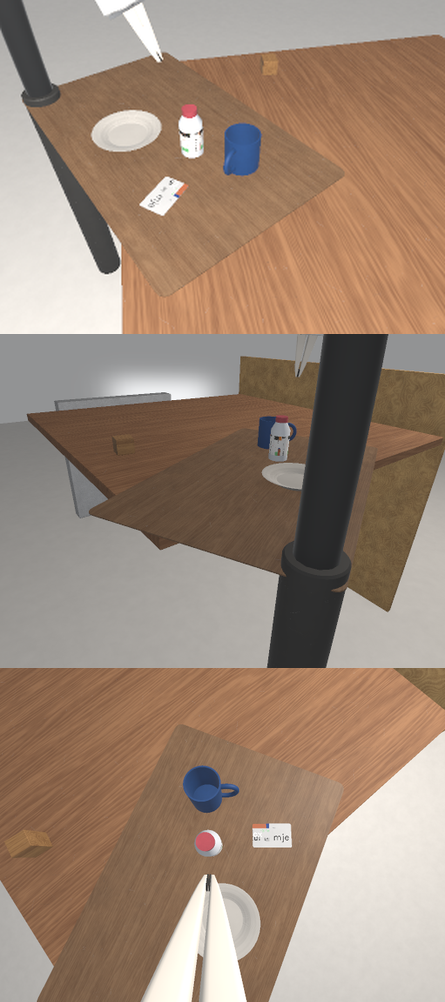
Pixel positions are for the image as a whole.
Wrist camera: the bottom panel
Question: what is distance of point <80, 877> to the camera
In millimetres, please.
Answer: 352 millimetres

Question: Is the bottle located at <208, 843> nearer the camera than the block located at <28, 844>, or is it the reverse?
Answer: the bottle

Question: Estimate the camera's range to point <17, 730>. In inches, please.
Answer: 16.0 inches

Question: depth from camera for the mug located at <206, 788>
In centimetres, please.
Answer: 36.3 centimetres

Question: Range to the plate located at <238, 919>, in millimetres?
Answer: 325 millimetres

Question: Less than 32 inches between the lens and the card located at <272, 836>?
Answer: yes

